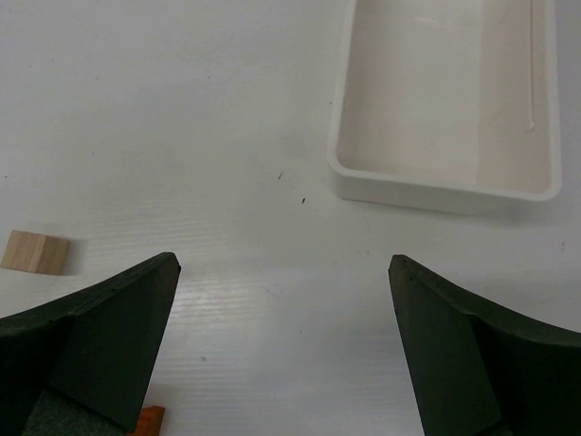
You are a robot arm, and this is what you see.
What's the range from the camera to the point at (428, 411)?
[1] 62 mm
[2] 180 mm
[3] 36 mm
[4] 106 mm
-> 4
What is the distance between the camera and the point at (317, 336)?
[1] 658 mm
[2] 437 mm
[3] 290 mm
[4] 193 mm
-> 3
Checking: how far is the point at (358, 284) from my camera right now?
[1] 486 mm
[2] 794 mm
[3] 298 mm
-> 3
Quick one: depth of the point at (290, 114)?
[1] 334 mm
[2] 724 mm
[3] 154 mm
-> 1
For this image, determine the depth of the point at (38, 426).
[1] 38 mm
[2] 75 mm
-> 2
